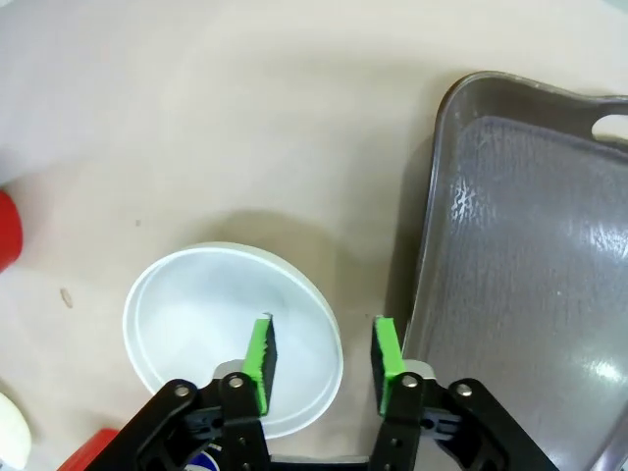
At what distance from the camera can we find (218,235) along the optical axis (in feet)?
0.65

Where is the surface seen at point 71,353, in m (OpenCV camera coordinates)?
(-0.204, 0.093, 0.239)

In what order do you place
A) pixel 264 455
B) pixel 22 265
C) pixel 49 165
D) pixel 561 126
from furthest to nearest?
pixel 22 265, pixel 49 165, pixel 561 126, pixel 264 455

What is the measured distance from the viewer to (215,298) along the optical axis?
193 millimetres

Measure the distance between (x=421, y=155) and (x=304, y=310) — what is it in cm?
9.9

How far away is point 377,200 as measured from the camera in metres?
0.18

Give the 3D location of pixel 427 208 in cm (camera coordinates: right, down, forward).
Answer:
(5.1, -1.5, 15.4)

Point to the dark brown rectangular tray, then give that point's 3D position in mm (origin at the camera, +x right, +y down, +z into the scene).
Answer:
(529,246), at (124, 2, 180)

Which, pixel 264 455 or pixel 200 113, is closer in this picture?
pixel 264 455

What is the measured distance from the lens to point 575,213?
17.0 cm

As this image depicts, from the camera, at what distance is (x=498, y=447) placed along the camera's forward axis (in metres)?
0.07

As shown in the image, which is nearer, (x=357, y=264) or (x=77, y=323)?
(x=357, y=264)

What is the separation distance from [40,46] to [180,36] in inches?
4.74

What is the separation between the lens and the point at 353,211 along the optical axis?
18.7 cm

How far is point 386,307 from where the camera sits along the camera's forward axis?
0.20 m

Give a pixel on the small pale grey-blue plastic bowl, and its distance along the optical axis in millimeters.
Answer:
[195, 324], 196 millimeters

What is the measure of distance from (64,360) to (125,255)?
14.0 centimetres

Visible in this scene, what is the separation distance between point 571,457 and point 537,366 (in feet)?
0.53

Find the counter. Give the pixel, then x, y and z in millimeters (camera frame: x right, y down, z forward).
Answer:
[244,119], at (-37, -65, 177)

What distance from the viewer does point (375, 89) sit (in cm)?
16.7
